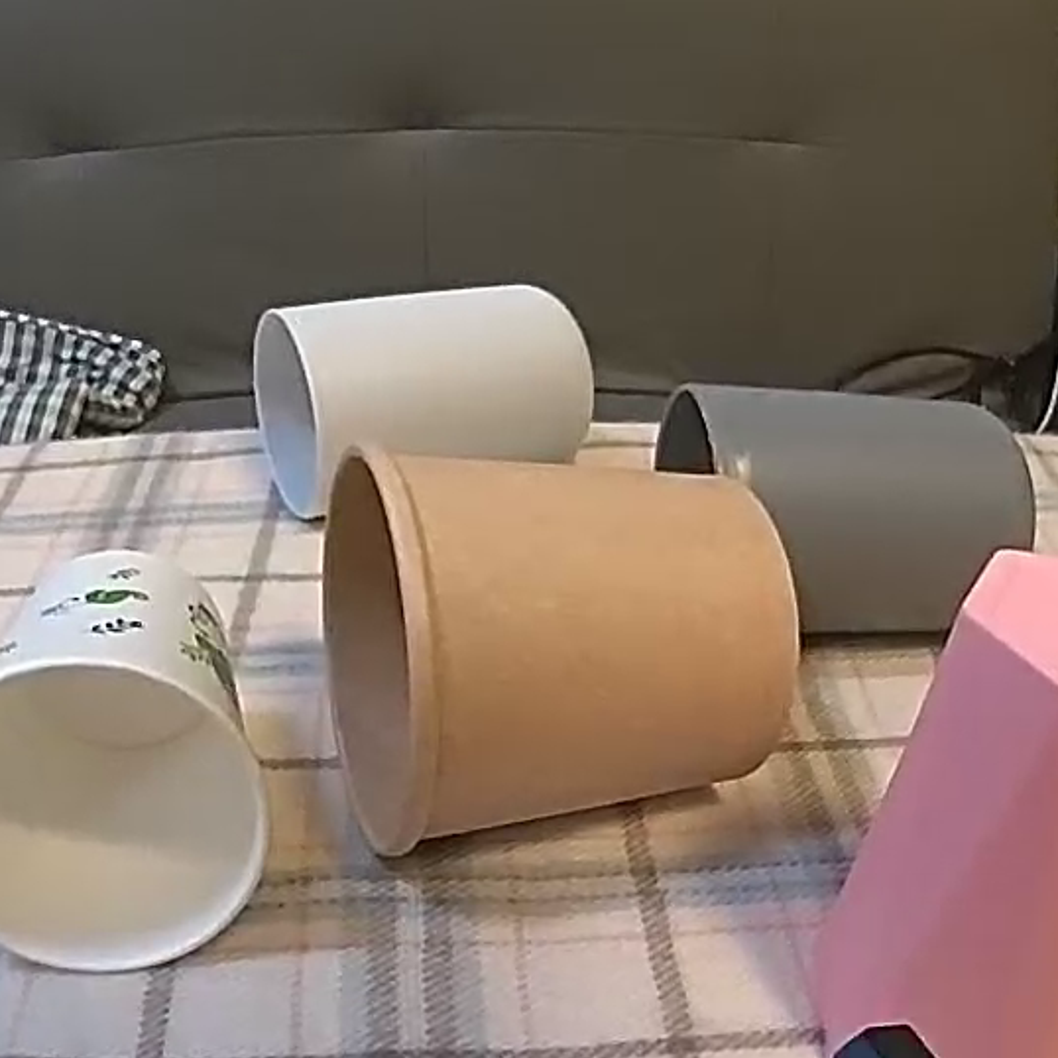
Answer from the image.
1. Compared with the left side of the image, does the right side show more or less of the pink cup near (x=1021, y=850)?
more
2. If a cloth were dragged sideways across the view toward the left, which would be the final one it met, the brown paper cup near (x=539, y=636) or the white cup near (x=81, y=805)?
the white cup
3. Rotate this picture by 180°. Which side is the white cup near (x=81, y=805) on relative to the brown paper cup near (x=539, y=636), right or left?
right
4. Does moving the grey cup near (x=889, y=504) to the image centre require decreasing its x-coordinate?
yes
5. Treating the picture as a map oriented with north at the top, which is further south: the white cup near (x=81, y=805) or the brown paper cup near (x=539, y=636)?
the white cup
